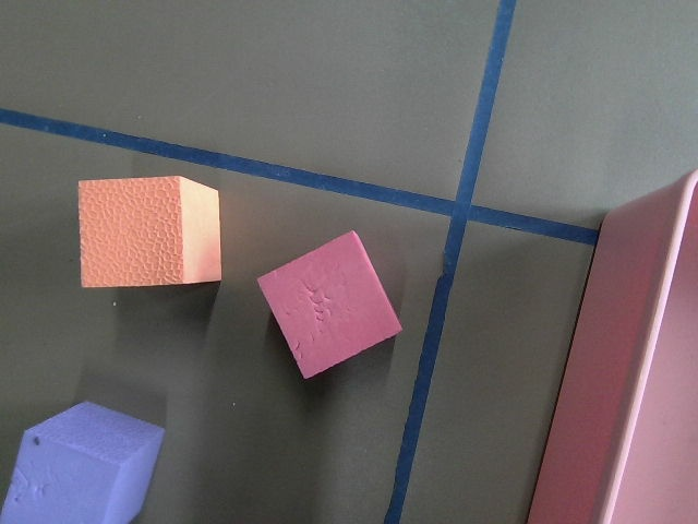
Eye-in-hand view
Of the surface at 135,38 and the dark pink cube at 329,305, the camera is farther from the surface at 135,38.
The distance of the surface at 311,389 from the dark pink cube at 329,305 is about 8.6 cm.
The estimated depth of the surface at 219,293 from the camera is 33.7 cm.
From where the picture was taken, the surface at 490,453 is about 32.5 cm away.
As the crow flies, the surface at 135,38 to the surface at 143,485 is 29.8 cm.
